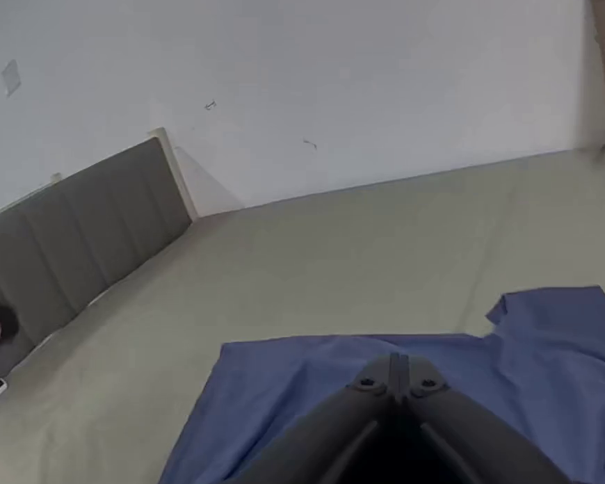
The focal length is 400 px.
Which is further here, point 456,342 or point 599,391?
point 456,342

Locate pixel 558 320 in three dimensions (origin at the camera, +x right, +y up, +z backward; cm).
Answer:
(31.2, -10.8, -41.7)

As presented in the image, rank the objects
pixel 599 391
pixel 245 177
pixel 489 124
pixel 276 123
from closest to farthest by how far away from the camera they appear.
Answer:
1. pixel 599 391
2. pixel 489 124
3. pixel 276 123
4. pixel 245 177

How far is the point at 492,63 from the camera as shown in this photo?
91.1 centimetres

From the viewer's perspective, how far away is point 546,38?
0.813 meters

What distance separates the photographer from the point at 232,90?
128.2 cm

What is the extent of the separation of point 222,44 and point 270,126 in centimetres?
32.7

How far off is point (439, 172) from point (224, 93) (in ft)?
2.541

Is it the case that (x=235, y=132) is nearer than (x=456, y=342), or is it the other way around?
(x=456, y=342)

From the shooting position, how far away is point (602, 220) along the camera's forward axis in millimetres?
572

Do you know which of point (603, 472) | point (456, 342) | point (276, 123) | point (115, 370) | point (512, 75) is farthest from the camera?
point (276, 123)

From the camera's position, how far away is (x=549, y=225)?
0.629 meters

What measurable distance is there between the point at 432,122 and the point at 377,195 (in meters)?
0.270

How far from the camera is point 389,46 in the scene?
100.9cm

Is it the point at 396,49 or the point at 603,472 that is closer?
the point at 603,472

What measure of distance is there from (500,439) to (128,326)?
0.941 meters

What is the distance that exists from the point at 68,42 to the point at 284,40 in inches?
45.22

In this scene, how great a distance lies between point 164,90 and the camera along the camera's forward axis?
139.6 centimetres

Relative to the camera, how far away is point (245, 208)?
1458 millimetres

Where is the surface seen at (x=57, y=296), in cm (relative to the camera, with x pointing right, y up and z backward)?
(-71.6, -17.2, -102.7)

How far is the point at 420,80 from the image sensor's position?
40.11 inches

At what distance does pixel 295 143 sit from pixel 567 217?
883 mm

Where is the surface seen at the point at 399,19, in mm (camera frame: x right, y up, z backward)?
(249, 619, -959)
